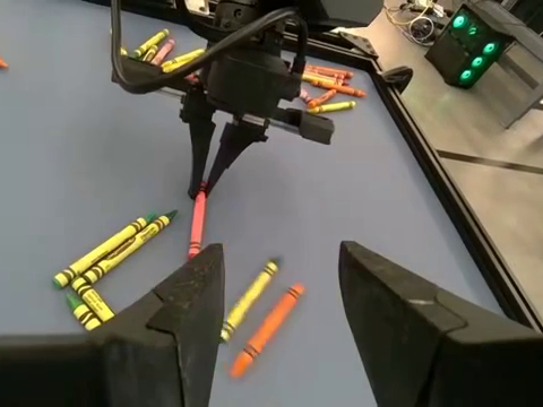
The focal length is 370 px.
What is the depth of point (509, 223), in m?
1.996
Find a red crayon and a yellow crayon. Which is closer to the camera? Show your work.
Red crayon: pixel (198, 207), depth ≈ 31.7 cm
Yellow crayon: pixel (66, 276), depth ≈ 24.4 cm
Compare the depths: 24.4 < 31.7
Closer: yellow crayon
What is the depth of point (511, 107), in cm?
294.5
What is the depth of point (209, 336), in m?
0.087
